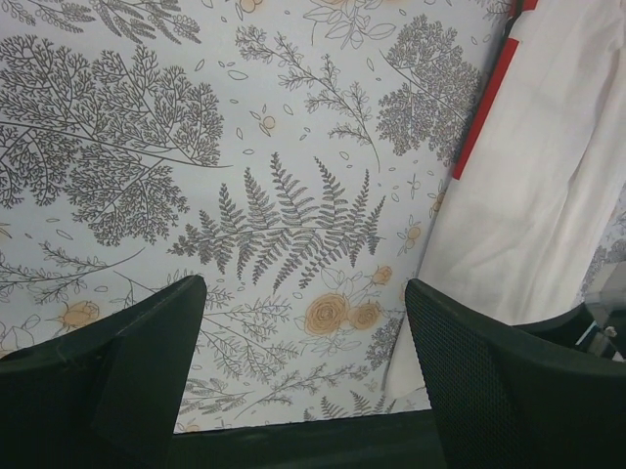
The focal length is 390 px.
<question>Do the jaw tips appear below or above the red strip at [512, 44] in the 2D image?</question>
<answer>below</answer>
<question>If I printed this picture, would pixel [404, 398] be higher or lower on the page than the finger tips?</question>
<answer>lower</answer>
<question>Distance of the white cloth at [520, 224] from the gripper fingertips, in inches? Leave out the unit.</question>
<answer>12.2</answer>
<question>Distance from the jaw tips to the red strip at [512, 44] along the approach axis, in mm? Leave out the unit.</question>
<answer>195</answer>
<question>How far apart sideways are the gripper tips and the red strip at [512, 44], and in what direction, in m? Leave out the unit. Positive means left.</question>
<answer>-0.146</answer>
